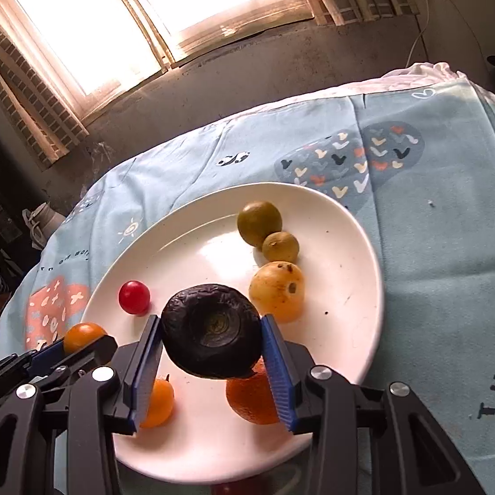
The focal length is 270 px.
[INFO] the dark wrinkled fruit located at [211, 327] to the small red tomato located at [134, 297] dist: 14.4 cm
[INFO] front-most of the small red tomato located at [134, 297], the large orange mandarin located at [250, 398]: the large orange mandarin
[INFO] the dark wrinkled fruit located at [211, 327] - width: 4.2 cm
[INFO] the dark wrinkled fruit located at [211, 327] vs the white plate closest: the dark wrinkled fruit
